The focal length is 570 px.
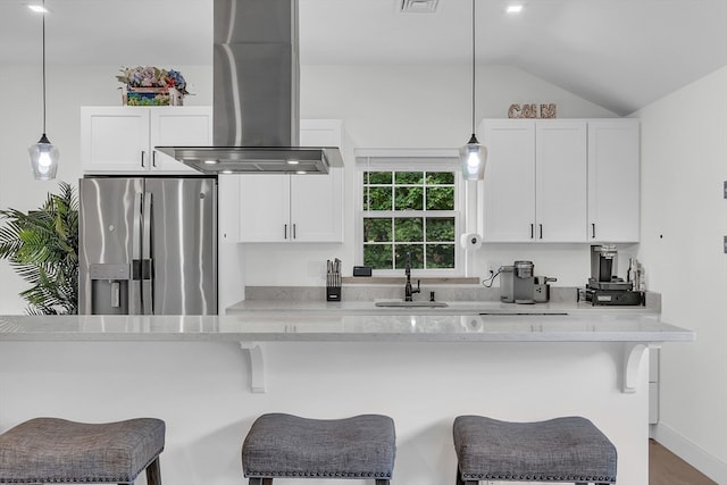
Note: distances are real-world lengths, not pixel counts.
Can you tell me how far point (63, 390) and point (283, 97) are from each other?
154 cm

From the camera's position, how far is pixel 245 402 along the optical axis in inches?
91.4

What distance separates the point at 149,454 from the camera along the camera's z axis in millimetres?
1994

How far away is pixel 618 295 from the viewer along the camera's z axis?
4223 millimetres

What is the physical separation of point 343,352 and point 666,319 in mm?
2785

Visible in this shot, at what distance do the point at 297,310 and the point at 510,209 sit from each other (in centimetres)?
178

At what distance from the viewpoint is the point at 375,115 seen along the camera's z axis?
468cm

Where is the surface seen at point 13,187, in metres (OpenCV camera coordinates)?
(-2.85, -0.44, 4.60)

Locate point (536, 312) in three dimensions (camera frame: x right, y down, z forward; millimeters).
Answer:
(1219, 496, 3988)

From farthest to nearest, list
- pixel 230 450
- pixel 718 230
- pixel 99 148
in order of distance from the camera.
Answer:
pixel 99 148 > pixel 718 230 > pixel 230 450

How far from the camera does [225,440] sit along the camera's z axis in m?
2.32

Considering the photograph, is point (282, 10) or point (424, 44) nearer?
point (282, 10)

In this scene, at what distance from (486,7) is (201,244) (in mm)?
2395

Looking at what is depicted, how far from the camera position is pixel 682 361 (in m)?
3.79

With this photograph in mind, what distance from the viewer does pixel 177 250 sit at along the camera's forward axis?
383 cm

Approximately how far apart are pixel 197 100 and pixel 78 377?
288cm

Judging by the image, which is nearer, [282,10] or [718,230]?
[282,10]

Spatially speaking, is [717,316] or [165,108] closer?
[717,316]

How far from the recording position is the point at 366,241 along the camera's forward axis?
4859 mm

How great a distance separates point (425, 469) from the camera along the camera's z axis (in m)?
2.31

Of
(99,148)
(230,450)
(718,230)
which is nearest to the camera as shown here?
(230,450)

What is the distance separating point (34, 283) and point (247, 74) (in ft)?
9.06

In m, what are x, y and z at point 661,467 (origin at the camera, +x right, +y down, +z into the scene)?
(1.91, 1.44, 3.62)
